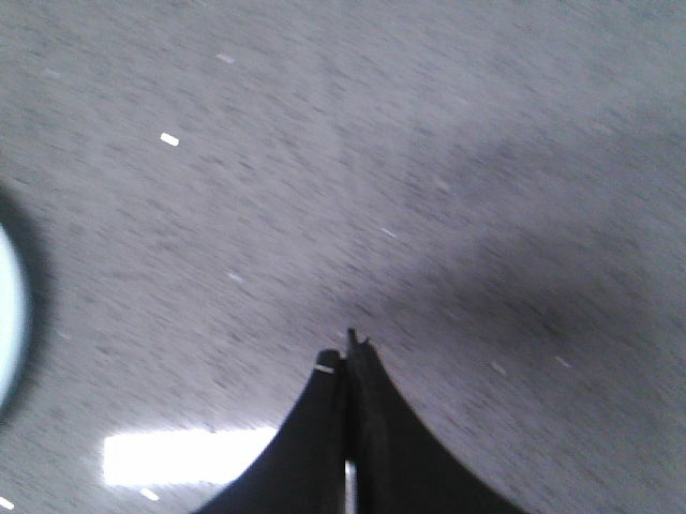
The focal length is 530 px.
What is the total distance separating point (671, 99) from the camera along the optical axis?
28.1 cm

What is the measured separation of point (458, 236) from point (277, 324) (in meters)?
0.106

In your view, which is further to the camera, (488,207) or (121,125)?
(121,125)

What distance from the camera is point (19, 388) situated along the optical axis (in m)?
0.279

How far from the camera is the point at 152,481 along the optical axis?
26.8 centimetres

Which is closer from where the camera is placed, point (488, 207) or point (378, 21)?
point (488, 207)

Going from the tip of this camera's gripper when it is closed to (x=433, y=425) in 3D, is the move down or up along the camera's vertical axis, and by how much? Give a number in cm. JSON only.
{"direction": "down", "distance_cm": 5.8}

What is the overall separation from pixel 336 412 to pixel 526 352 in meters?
0.204

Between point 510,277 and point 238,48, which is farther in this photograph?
point 238,48

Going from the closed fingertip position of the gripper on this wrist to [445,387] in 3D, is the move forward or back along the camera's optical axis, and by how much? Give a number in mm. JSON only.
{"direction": "forward", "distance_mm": 149}

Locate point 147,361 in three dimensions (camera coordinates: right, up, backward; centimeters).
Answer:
(-10.0, -6.1, -27.7)

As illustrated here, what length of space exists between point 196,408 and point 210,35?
0.676ft

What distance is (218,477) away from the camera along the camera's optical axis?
0.266 meters

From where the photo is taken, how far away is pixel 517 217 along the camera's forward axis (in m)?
0.276

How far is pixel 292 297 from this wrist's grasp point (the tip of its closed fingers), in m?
0.163

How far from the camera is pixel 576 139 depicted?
0.281m

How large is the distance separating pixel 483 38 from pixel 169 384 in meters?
0.251

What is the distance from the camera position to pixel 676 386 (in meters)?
0.259

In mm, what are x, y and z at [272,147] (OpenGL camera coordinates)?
(-37, 54, -291)

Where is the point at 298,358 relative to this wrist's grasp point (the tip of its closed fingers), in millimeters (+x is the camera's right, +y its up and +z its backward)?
(-24, -27, -156)

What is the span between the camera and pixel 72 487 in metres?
0.270

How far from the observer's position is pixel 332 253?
0.918 feet

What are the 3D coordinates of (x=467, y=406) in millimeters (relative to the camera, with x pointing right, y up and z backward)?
(64, -80, -263)

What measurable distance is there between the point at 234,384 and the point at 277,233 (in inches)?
3.20

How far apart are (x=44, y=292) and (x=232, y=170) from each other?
120 millimetres
